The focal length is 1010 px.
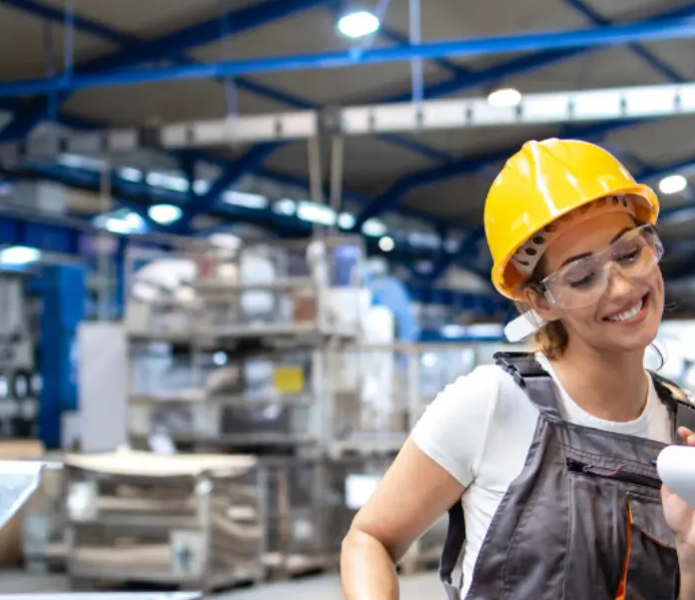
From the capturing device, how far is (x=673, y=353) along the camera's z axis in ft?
16.2

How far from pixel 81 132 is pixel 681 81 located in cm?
623

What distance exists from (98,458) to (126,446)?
61 centimetres

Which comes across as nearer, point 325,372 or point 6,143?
point 325,372

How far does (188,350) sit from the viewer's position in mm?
7257

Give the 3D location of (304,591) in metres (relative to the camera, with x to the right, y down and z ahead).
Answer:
(-0.28, 1.85, 6.42)

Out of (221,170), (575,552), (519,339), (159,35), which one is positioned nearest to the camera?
(575,552)

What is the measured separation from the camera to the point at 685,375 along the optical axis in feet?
16.1

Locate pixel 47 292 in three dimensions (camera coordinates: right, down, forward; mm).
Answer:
(-2646, -70, 8896)

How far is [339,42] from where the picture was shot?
9.01 meters

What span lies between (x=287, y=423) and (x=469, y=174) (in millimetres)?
7925

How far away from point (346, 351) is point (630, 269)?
578cm

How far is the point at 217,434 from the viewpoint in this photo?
707cm

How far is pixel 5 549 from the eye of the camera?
7276mm

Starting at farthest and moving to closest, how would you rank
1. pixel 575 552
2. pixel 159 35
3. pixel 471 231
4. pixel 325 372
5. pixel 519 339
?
pixel 471 231, pixel 159 35, pixel 325 372, pixel 519 339, pixel 575 552

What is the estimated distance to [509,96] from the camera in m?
6.51

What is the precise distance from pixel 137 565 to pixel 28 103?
559cm

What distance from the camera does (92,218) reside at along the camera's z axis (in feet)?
39.3

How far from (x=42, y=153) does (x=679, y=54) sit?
618 centimetres

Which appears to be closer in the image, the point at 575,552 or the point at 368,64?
the point at 575,552

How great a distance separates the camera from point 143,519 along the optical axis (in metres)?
6.25

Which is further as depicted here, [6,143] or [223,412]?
[6,143]

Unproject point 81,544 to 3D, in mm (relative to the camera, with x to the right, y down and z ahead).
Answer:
(-1704, 1567, 6460)
